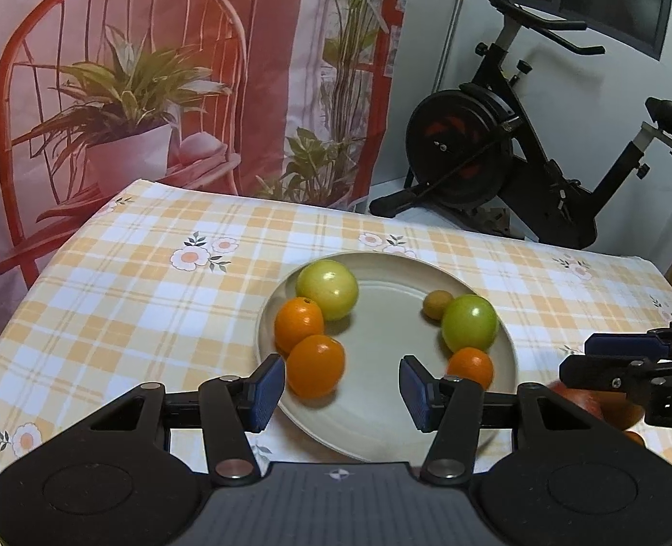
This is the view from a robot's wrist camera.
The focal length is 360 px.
Guess how far the small brown fruit at (437, 304) is from the lens. Report lengths in cm. Number only.
Answer: 29.1
Guess how far the beige plate at (387, 427) is from the lens. Report lengths in cm. Number only.
Answer: 22.1
Guess how far the point at (505, 249) is from the lens. Report lengths in cm. Number only.
Answer: 42.5
Guess how far the point at (583, 170) is from the lens. Report lengths in cm. Number only.
Answer: 114.8
Guess how far the point at (86, 408) is from the lens. Report lengths in cm. Number only.
Answer: 19.4
Guess how far the point at (213, 97) is from the lens. Report lengths in cm. Number only.
Answer: 51.1
